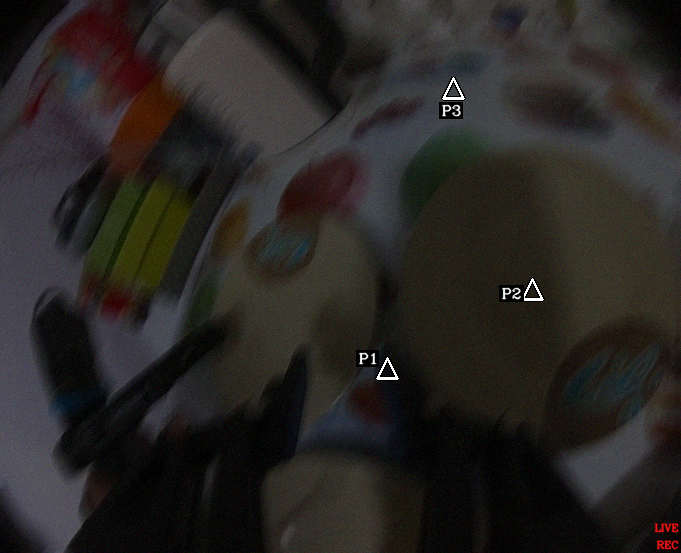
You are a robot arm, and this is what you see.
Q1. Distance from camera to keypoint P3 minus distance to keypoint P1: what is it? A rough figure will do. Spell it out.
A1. Seven centimetres.

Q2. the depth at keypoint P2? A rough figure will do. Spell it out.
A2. Ten centimetres.

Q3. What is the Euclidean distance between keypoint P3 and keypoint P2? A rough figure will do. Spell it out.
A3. Twenty centimetres.

